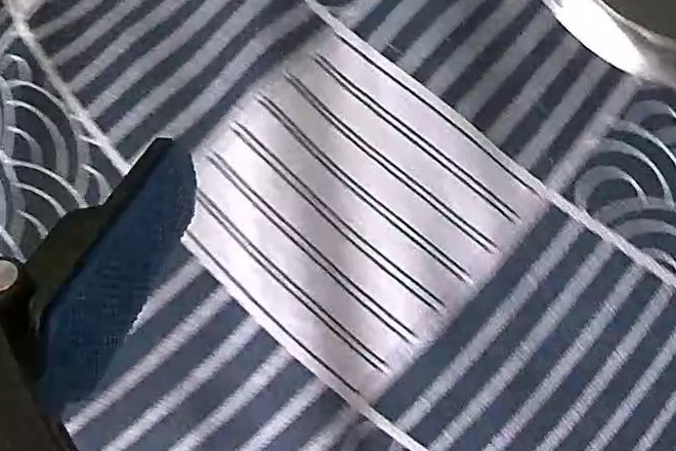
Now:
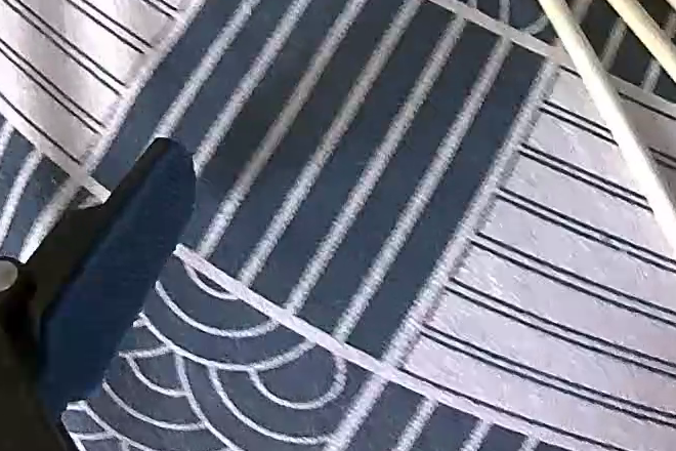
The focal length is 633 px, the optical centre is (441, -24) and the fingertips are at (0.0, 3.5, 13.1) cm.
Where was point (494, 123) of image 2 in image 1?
out of view
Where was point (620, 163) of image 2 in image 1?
out of view
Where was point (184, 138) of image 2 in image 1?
[468, 385]
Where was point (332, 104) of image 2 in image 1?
[593, 366]
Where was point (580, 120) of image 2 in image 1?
out of view
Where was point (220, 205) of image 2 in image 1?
[492, 438]
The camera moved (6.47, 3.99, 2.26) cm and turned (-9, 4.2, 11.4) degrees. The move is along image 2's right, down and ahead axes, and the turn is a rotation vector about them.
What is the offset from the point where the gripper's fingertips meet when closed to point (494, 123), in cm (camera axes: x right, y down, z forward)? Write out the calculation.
Match in image 1: out of view, so can't triangulate
Estimated depth ≈ 12.1 cm
Right of the camera = (x - centre x) · depth / focal length = (494 - 441) · 12.1 / 633 = 1.0 cm
Down from the camera = (y - centre y) · depth / focal length = (123 - (-24)) · 12.1 / 633 = 2.8 cm
From the fingertips = (right, down, depth) - fingertips = (1.0, 2.8, 12.1) - (0.0, 3.5, 13.1) = (1.0, -0.7, -1.0) cm
Between the fingers? yes
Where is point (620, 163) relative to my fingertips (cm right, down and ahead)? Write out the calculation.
Match in image 1: out of view, so can't triangulate
Estimated depth ≈ 11.9 cm
Right of the camera ≈ 3.6 cm
Down from the camera ≈ 3.7 cm
From the fingertips = (right, down, depth) - fingertips = (3.6, 3.7, 11.9) - (0.0, 3.5, 13.1) = (3.6, 0.2, -1.2) cm
Between the fingers? maybe
